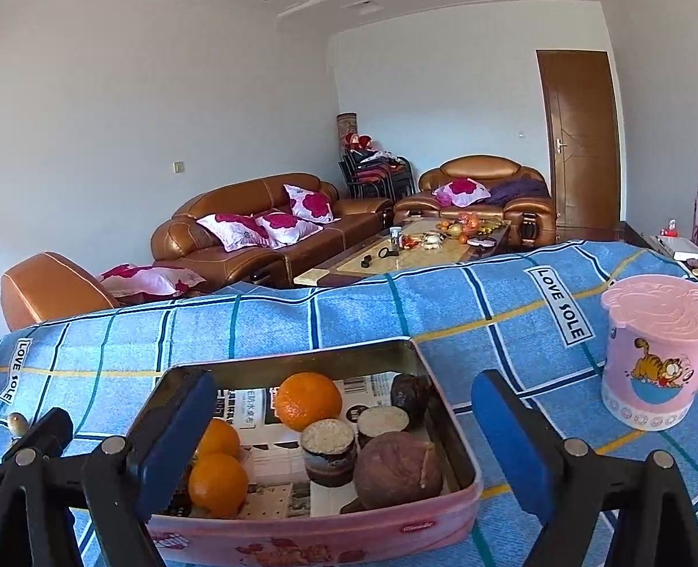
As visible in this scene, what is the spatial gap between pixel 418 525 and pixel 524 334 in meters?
0.208

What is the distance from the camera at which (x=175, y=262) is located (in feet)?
6.720

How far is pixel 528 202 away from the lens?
275.9 cm

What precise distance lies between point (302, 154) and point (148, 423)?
395.1cm

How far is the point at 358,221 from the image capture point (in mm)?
3037

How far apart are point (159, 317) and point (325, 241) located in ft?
7.309

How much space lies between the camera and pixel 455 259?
1.541m

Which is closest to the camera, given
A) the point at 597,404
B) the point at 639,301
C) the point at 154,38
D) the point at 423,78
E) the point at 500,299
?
the point at 639,301

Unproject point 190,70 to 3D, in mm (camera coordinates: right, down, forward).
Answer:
(-1352, -1819, 2350)

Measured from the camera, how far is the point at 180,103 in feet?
7.668

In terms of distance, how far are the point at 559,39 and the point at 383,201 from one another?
2956 millimetres

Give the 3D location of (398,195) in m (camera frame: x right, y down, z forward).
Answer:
(0.557, -0.993, 3.829)

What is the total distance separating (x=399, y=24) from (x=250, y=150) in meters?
2.599

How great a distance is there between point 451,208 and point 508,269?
291.8 cm

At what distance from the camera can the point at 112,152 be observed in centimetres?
192.0

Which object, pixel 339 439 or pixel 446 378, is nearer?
pixel 339 439

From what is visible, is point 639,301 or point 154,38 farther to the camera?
point 154,38

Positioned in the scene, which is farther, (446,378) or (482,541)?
(446,378)

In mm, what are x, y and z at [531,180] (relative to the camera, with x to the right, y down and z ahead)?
(1807, -1004, 3002)

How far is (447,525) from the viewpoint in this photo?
0.427ft

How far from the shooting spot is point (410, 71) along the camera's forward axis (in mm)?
3693

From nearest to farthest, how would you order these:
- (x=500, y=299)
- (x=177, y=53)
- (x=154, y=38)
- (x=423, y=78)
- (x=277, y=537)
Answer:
(x=277, y=537)
(x=500, y=299)
(x=154, y=38)
(x=177, y=53)
(x=423, y=78)

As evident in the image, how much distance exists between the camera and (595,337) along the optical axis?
10.27 inches
